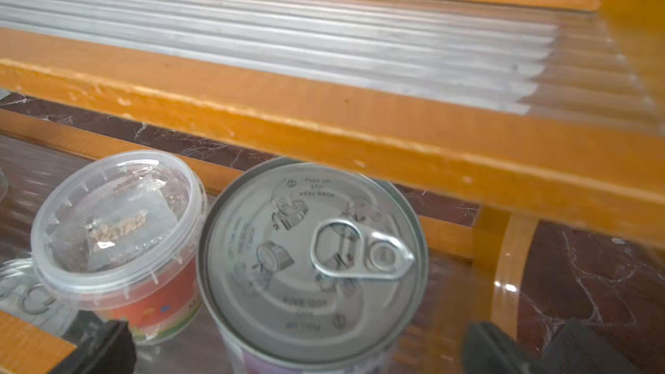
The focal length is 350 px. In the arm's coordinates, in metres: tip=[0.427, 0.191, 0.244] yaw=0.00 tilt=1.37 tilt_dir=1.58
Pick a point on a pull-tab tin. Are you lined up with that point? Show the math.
Pull-tab tin: at (313, 254)
Spot straight below the gripper: (298, 337)
Gap right in the picture: about 0.005 m
Gap up in the picture: about 0.023 m
Picture right, in the arm's axes = (cos(yaw), sin(yaw)) = (cos(0.00), sin(0.00)) = (1.000, 0.000)
Picture up, in the arm's axes = (-sin(yaw), cos(yaw)) = (0.000, 1.000)
Move = gap right * picture right + gap up * picture up = 0.005 * (1.000, 0.000) + 0.023 * (0.000, 1.000) = (0.005, 0.023) m
Goal = tip + move = (0.427, 0.191) + (0.005, 0.023) = (0.432, 0.214) m
Length of the move = sqrt(0.005^2 + 0.023^2) = 0.024 m
Lined up (within 0.02 m)? 0.024 >= 0.02, so no
